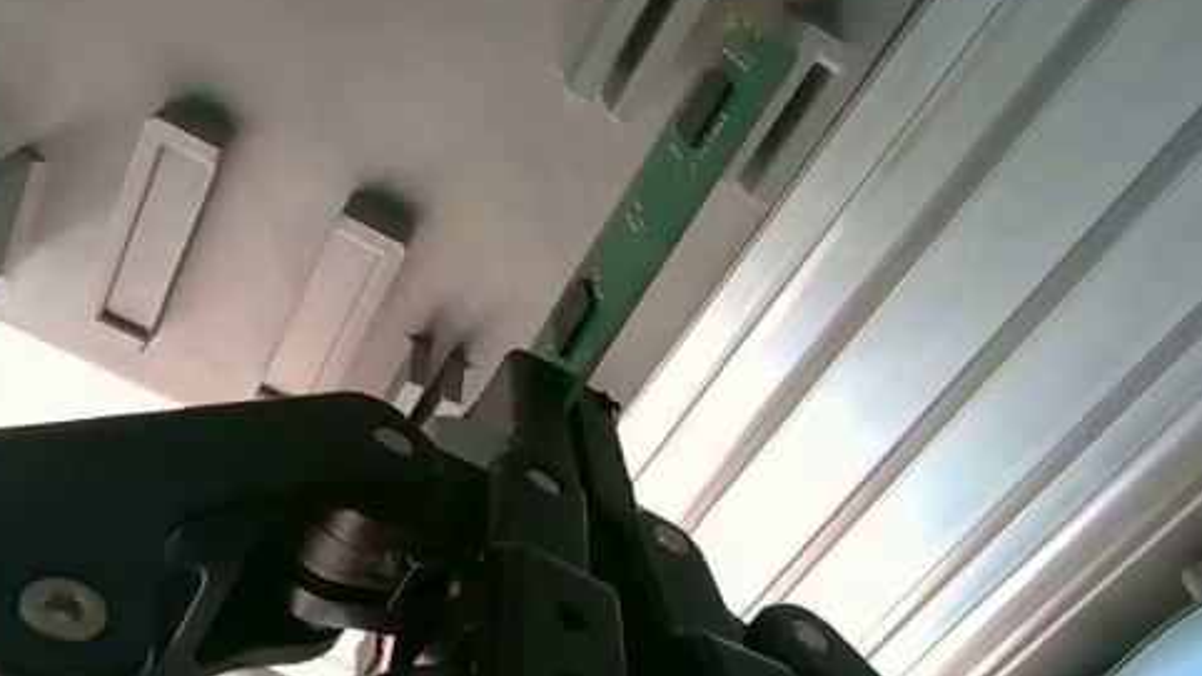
est. length of the green strip (mm)	60
